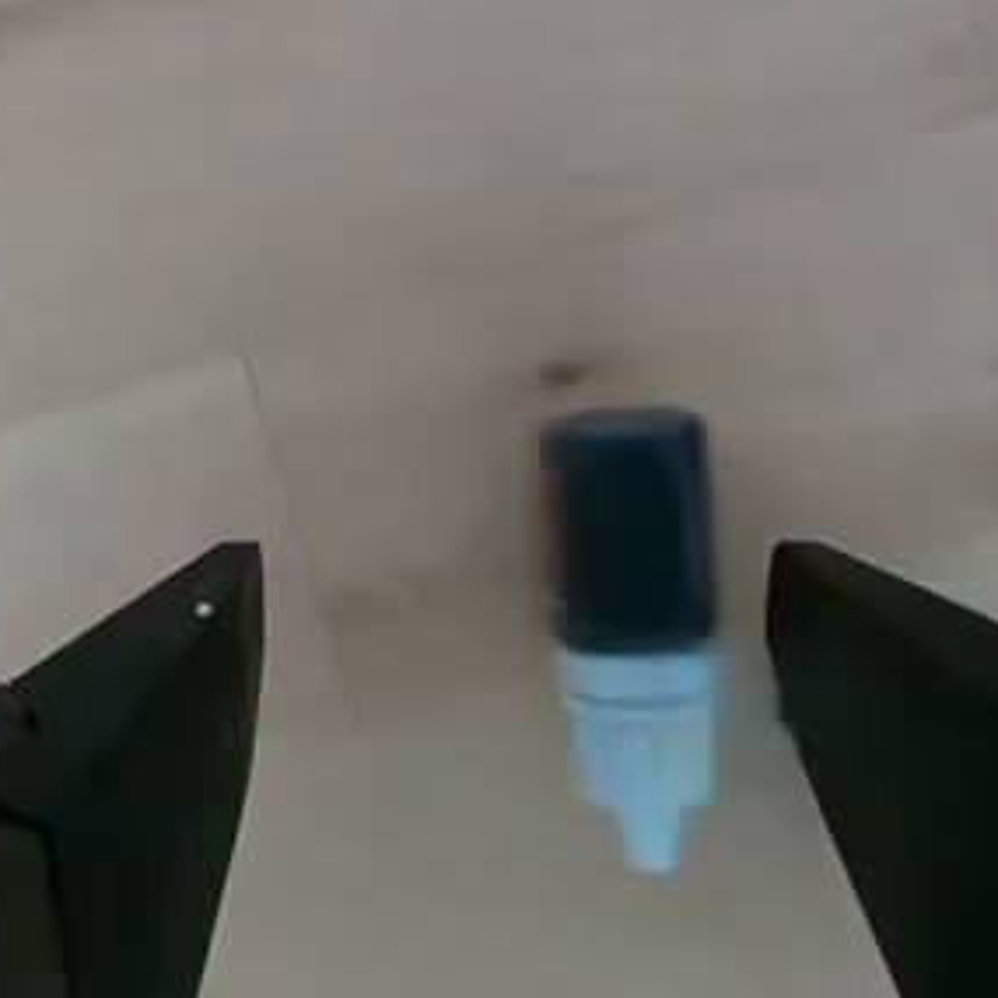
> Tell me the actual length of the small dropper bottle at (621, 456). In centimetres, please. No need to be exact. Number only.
5
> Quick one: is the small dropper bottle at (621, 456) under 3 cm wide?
yes
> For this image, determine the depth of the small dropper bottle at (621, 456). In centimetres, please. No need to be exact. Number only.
12
